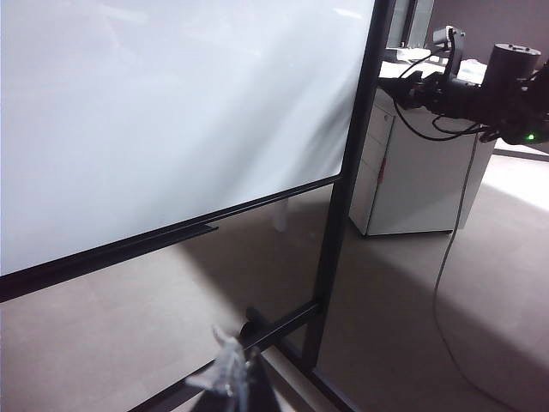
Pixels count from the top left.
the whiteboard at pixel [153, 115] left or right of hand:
Left.
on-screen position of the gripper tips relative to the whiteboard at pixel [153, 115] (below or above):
Below.
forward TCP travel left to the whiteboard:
15 inches.
